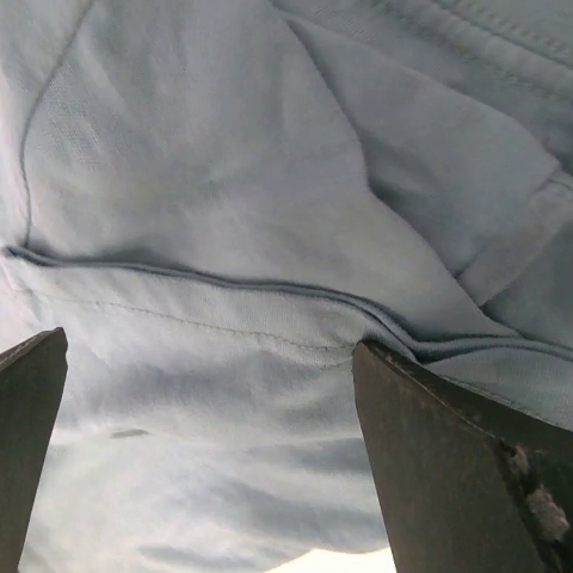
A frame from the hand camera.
**Question:** How far apart sideways are the gripper tips and the spot located at 306,240, and in what direction? No need to be exact. Write numbers in words.
**Answer:** right: twenty-six millimetres

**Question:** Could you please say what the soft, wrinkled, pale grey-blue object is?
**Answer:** It appears to be a piece of fabric, probably a garment.

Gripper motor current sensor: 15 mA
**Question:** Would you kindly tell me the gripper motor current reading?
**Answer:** 15 mA

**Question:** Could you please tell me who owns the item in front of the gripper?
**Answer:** I'm sorry, but the photo can't show who owns it.

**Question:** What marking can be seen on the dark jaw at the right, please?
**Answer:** A pale, worn, scuffed patch

